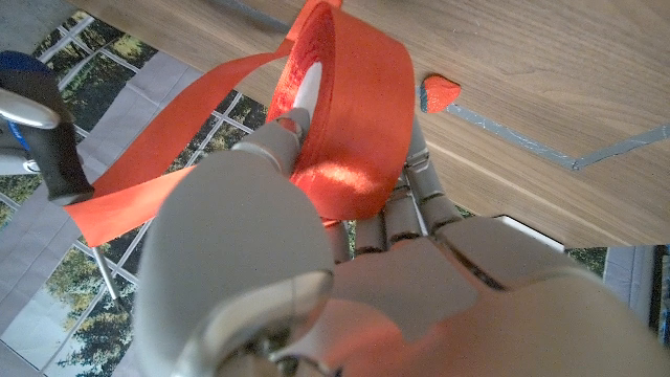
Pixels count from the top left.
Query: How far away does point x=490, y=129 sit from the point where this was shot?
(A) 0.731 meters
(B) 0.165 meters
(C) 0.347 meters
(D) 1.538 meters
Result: (C)
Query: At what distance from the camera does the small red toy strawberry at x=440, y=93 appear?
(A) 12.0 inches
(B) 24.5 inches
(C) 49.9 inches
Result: (A)
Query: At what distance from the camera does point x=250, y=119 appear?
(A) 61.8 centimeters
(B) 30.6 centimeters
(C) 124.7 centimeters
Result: (A)
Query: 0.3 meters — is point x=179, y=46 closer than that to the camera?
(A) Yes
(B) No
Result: (B)
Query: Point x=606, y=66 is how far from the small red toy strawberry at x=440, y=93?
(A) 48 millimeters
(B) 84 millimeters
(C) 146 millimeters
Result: (C)
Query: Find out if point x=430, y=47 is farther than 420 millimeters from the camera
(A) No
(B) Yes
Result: (A)
